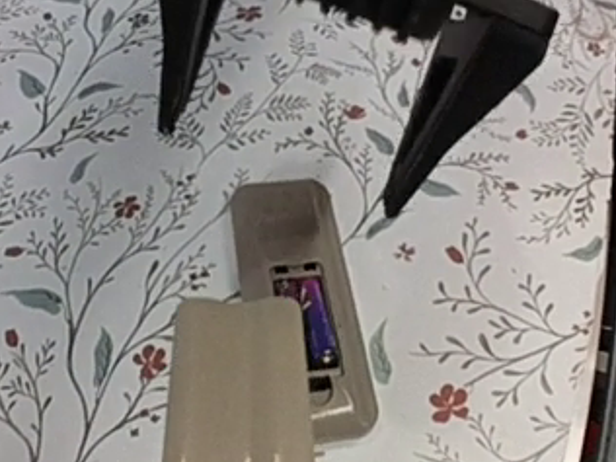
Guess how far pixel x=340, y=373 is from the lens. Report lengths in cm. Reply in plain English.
Pixel x=340, y=373 is at a depth of 26.6 cm.

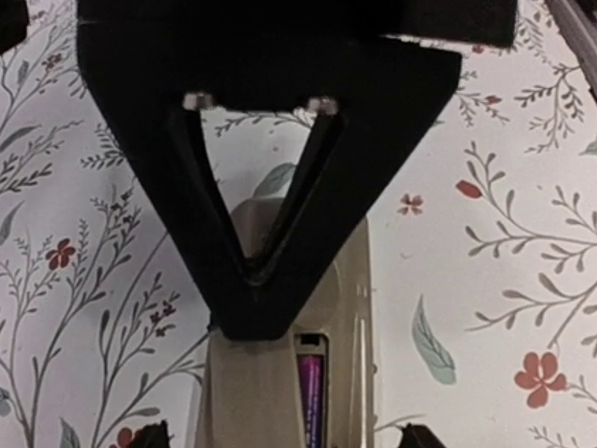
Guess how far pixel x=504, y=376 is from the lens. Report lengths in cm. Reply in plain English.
Pixel x=504, y=376 is at a depth of 14.0 cm.

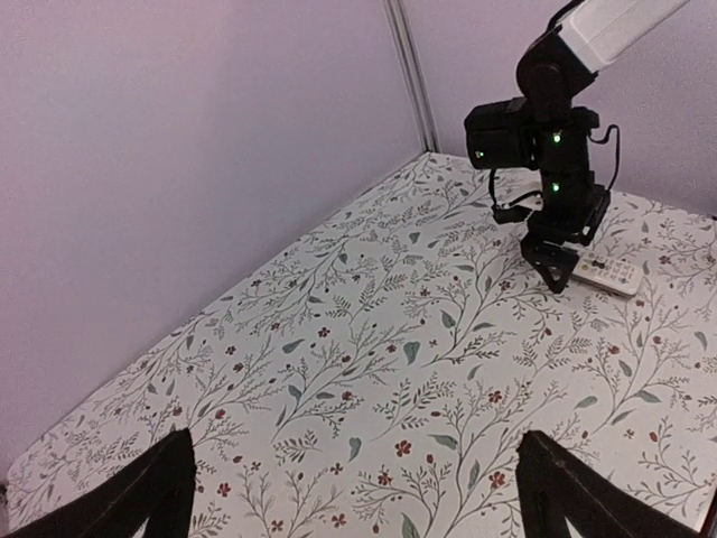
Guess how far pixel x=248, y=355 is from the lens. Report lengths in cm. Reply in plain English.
Pixel x=248, y=355 is at a depth of 50.0 cm.

